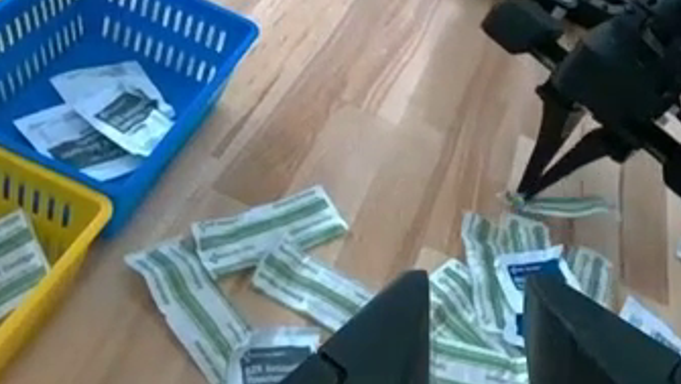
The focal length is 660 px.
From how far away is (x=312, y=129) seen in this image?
0.438m

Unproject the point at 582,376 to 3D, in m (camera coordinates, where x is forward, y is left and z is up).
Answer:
(0.074, -0.028, -0.021)

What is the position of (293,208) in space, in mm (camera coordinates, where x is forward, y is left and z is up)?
(391, 26, -9)

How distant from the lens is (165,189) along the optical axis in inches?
14.82

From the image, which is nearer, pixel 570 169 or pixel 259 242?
pixel 259 242

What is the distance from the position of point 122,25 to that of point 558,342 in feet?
1.291

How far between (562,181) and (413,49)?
15.8 centimetres

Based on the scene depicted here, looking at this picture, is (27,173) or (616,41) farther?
(616,41)

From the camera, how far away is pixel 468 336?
14.39 inches

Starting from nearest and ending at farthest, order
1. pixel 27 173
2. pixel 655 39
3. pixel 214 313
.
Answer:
pixel 27 173 → pixel 214 313 → pixel 655 39

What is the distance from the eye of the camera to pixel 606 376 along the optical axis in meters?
0.067

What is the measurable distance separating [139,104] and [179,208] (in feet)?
0.228

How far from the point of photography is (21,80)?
0.383 m

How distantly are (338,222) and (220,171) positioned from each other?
0.245 feet

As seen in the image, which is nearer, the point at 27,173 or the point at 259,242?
the point at 27,173

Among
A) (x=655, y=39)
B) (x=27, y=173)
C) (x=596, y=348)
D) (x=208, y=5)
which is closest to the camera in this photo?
(x=596, y=348)

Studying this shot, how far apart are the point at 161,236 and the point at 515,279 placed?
20.7 centimetres

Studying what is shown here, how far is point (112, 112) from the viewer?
1.257 feet

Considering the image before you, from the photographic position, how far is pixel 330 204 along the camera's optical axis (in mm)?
398

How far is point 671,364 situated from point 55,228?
0.960 feet

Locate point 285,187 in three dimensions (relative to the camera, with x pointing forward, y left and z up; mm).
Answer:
(401, 32, 2)

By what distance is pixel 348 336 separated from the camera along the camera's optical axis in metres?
0.079

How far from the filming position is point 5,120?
370 mm
